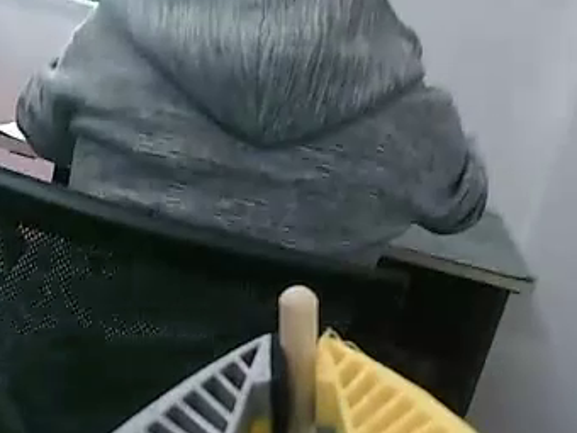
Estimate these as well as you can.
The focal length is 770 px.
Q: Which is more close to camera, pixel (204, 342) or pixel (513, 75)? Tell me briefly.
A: Pixel (204, 342) is in front.
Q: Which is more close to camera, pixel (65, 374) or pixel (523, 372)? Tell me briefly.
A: Pixel (65, 374) is in front.
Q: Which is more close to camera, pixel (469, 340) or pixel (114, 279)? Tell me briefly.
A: Pixel (114, 279) is in front.
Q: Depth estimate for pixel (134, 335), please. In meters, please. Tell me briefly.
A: Somewhere near 0.628 m.
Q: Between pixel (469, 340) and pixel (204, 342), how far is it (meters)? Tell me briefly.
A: About 0.999 m.
